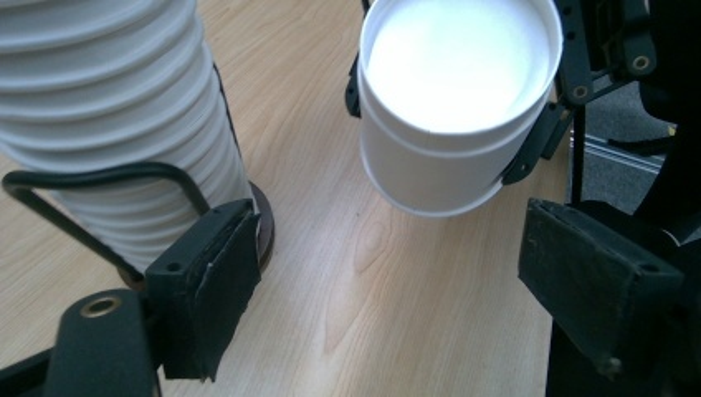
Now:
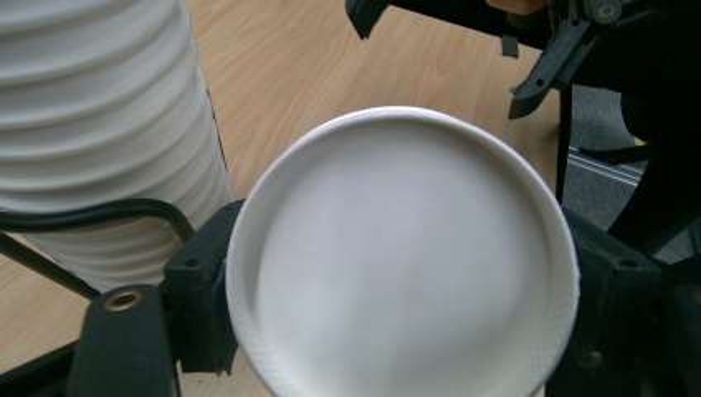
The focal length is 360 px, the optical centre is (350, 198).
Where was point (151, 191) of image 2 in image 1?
[163, 155]
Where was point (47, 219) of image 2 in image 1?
[73, 178]
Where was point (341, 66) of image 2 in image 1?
[353, 56]
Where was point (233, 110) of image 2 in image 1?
[249, 99]
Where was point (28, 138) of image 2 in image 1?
[55, 100]
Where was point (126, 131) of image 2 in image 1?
[138, 95]
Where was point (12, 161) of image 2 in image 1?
[42, 121]
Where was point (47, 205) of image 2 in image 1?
[73, 166]
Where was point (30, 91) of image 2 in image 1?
[55, 57]
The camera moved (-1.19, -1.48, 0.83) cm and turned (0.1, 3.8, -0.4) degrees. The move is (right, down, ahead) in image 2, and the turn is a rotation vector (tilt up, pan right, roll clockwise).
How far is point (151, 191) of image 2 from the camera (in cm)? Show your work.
Same point in image 1: (163, 155)
Lens distortion: small
With the camera's turn undone = (163, 155) rotated by (-0.1, -3.8, 0.4) degrees = (132, 153)
Shift in y = 153 − 191 = -38 px
Pixels from centre = 153 − 198 = -45 px
Depth = (focal length × move down − pixels from centre × move ahead) / shift = (360 × (-1.48) − (-45) × 0.83) / (-38) = (-532.8 − (-37.35)) / (-38) = -495.45 / (-38) = 13.0 cm
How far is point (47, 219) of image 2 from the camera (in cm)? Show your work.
Same point in image 1: (73, 178)
Lens distortion: small
With the camera's turn undone = (73, 178) rotated by (-0.1, -3.8, 0.4) degrees = (33, 175)
Shift in y = 175 − 219 = -44 px
Pixels from centre = 175 − 198 = -23 px
Depth = (focal length × move down − pixels from centre × move ahead) / shift = (360 × (-1.48) − (-23) × 0.83) / (-44) = (-532.8 − (-19.09)) / (-44) = -513.71 / (-44) = 11.7 cm
